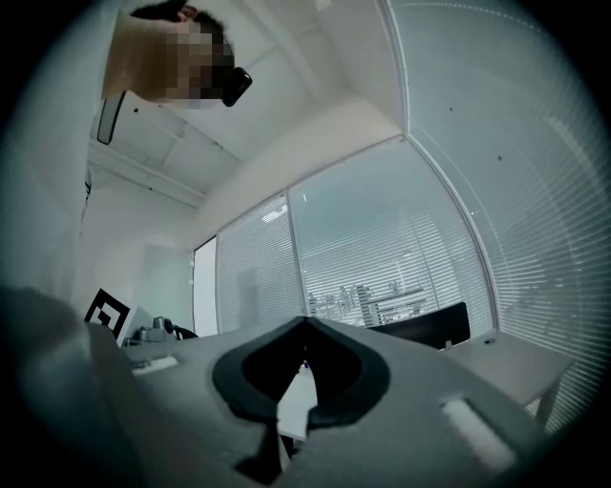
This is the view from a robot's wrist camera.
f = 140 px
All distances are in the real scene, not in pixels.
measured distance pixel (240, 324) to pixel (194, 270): 151 centimeters.
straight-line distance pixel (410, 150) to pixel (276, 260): 141 centimeters.
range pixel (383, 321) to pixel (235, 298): 135 centimeters.
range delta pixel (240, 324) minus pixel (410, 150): 41 centimeters.
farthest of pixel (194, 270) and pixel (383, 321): Pixel (194, 270).
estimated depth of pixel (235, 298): 136 centimeters.
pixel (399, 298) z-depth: 71 centimeters.
